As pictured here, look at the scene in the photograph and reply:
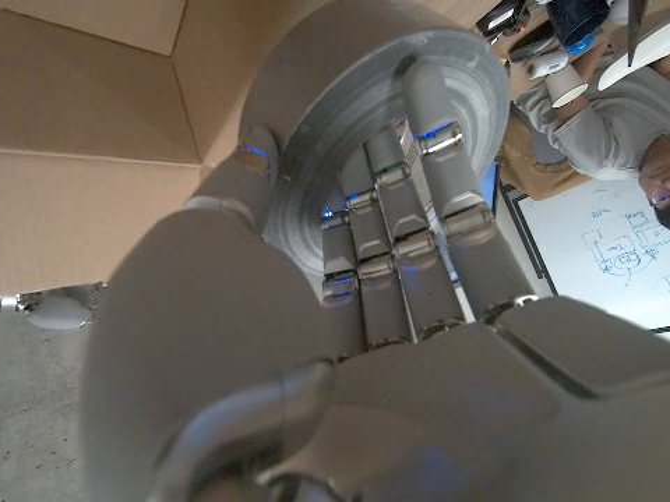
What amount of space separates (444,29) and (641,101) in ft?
5.10

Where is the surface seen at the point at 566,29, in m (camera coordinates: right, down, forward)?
(0.491, -0.434, 0.722)

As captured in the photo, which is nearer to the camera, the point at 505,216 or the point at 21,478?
the point at 21,478

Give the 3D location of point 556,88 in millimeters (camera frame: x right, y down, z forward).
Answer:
(674, -456, 1024)

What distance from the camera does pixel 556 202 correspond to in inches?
67.11

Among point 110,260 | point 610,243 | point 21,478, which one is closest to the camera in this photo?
point 110,260

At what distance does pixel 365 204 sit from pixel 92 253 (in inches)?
10.50

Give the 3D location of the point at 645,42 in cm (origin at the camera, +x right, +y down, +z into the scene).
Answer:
(72.6, -44.9, 80.5)

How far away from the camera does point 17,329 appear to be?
2.132 feet

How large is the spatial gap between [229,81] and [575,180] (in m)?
1.83

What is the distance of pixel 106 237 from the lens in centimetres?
26.9

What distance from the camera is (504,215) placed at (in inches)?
72.87

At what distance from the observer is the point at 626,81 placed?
1208 mm

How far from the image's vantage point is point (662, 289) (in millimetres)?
1490

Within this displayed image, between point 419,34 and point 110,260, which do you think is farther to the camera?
point 110,260

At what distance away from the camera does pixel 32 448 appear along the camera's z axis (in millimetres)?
601

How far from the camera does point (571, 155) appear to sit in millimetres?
1253

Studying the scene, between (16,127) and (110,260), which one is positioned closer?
(16,127)

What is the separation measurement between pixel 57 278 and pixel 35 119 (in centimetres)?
11.8

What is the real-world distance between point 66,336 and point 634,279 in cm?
221.5

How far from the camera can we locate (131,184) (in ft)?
0.91

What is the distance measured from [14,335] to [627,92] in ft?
6.51

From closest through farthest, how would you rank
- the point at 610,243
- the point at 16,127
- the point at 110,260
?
the point at 16,127 → the point at 110,260 → the point at 610,243
